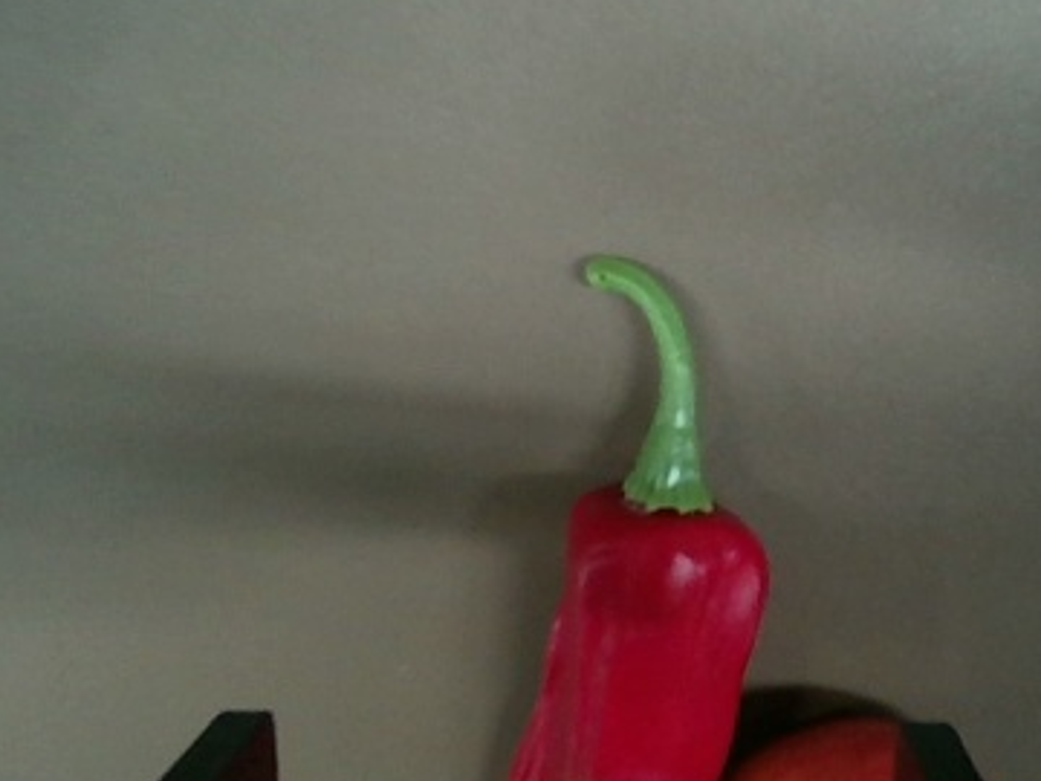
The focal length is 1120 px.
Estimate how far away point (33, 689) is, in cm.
25.2
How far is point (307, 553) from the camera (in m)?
0.242
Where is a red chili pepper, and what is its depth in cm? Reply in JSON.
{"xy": [620, 762], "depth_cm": 22.2}
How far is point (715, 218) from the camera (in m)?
0.218
